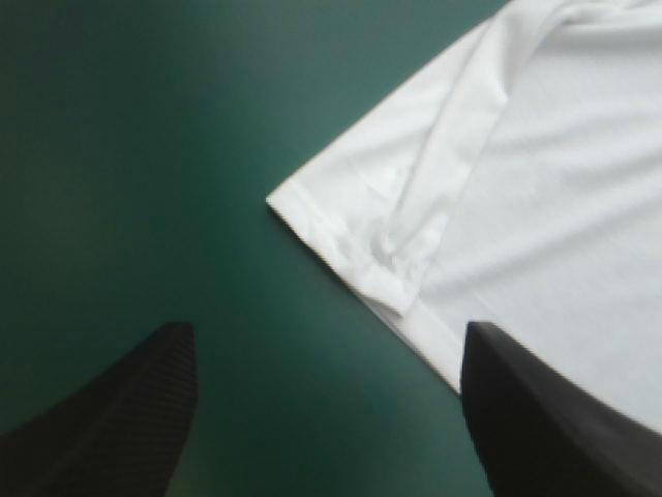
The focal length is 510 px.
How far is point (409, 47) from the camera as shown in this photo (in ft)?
1.137

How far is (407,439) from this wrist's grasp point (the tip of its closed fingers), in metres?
0.177

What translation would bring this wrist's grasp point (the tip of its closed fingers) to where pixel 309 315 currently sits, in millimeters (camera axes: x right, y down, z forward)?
(-11, 21, 173)

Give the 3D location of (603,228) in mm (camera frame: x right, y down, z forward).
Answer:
(162, 3, 302)

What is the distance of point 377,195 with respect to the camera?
0.313 m

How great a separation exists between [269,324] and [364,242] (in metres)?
0.073

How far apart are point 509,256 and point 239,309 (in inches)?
6.28

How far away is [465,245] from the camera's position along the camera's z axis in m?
0.301

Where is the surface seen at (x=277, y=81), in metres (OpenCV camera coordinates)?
(-0.033, -0.095, 0.342)

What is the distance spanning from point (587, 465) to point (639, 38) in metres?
0.353

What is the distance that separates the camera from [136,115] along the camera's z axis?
0.338 metres

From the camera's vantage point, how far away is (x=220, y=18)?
0.361m

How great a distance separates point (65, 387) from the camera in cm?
28.6

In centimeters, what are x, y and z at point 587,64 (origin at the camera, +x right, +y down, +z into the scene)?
(16.8, -10.3, 33.4)

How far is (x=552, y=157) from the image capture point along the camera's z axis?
0.317m

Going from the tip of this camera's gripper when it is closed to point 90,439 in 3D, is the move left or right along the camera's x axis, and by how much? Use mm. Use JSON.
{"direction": "left", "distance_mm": 34}

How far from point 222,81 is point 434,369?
0.743 feet

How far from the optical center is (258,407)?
27.9 cm

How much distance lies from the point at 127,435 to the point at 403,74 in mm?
301

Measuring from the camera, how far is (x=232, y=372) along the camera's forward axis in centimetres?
28.5

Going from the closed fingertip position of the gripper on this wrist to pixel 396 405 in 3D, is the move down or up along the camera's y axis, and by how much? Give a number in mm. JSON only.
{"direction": "down", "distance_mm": 67}

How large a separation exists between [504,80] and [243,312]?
0.722ft
